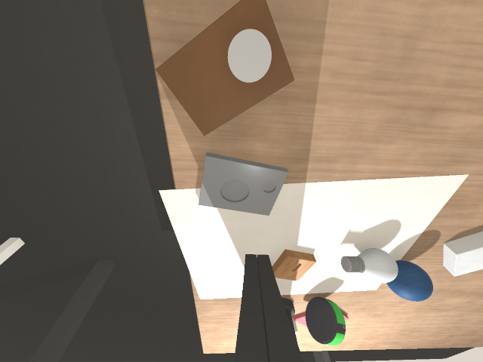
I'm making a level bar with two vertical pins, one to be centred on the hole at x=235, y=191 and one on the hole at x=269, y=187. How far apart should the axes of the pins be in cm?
4.5

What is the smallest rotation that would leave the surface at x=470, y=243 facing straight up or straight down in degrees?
90

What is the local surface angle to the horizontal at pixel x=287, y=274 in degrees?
1

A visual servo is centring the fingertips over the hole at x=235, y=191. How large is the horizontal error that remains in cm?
3.8

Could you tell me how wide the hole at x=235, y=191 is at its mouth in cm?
3.8

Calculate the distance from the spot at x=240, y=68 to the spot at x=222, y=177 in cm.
12.1

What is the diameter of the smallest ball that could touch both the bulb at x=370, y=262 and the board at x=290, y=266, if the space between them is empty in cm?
4.2

